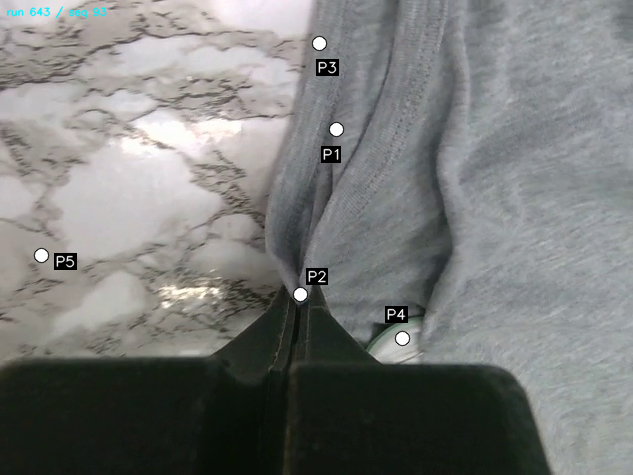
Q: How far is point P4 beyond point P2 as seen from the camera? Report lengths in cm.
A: about 3.7 cm
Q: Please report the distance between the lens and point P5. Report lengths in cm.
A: about 14.1 cm
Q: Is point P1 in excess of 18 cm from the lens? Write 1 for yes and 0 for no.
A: 0
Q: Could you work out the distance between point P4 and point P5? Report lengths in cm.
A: about 14.4 cm
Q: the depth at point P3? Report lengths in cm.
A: about 12.7 cm
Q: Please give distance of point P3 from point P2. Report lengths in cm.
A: about 8.3 cm
